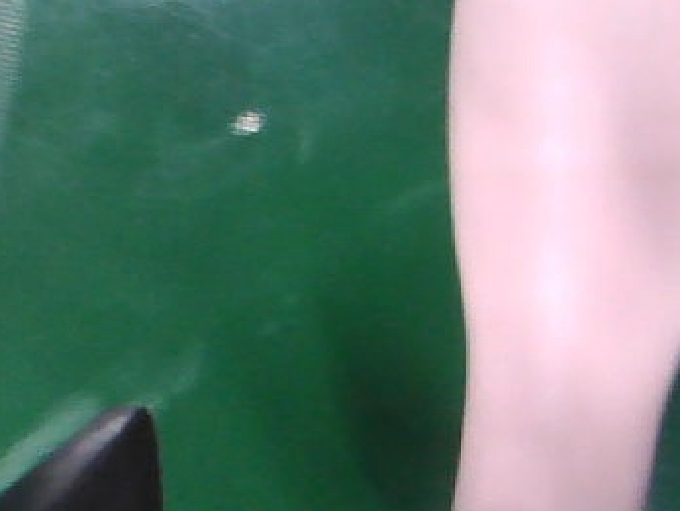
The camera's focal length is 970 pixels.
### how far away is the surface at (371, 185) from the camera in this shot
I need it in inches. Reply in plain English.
The surface at (371, 185) lies at roughly 7.0in from the camera.

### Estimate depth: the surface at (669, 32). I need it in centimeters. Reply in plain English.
The range from the camera to the surface at (669, 32) is 10.5cm.

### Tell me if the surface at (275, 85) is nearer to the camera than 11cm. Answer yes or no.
no

